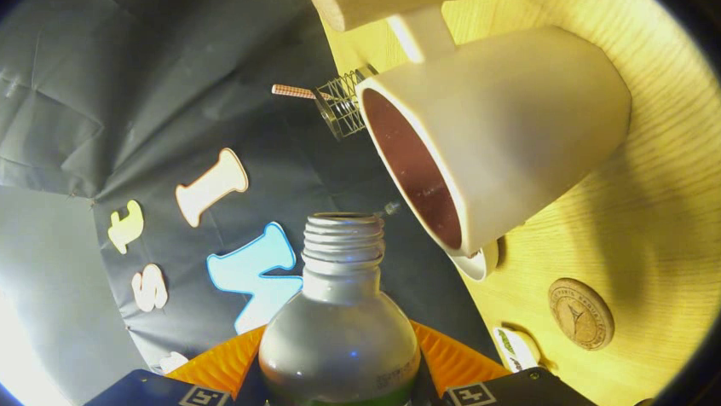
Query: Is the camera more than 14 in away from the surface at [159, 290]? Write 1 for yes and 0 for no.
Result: 1
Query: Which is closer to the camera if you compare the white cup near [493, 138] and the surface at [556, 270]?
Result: white cup near [493, 138]
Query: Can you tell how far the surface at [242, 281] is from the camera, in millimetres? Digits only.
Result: 668
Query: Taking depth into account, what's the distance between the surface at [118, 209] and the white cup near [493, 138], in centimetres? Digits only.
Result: 131.4
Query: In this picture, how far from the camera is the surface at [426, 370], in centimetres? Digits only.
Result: 8.7
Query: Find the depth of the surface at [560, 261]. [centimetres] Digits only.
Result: 17.8
